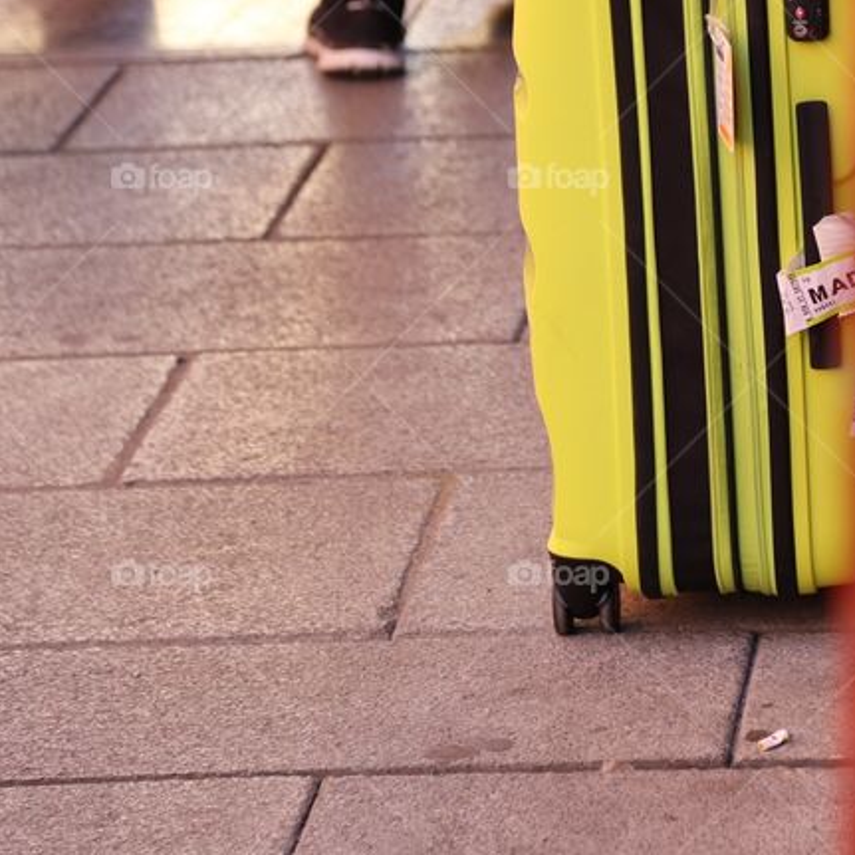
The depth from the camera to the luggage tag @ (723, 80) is 310.7 cm.
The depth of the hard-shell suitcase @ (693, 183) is 316.5 cm.
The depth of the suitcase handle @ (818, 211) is 316.2 cm.
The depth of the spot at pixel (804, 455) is 323.3 cm.
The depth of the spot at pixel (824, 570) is 329.6 cm.
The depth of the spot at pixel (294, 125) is 464.3 cm.
